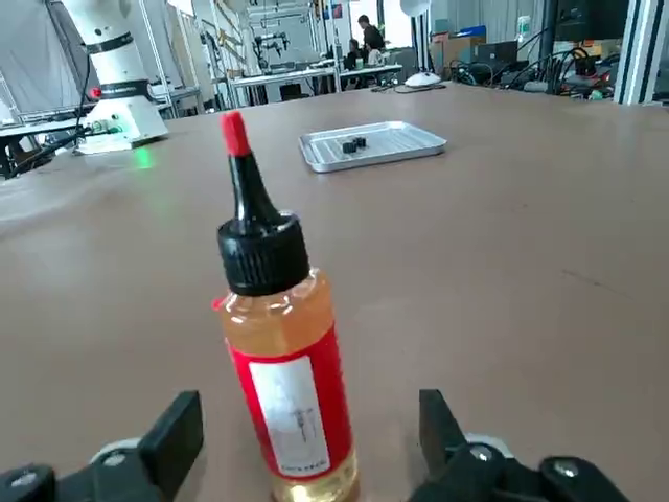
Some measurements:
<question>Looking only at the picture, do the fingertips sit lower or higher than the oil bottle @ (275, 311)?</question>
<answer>lower</answer>
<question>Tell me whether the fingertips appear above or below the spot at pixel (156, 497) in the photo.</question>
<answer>above</answer>
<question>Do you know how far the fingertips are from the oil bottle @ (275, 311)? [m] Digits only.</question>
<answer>0.067</answer>
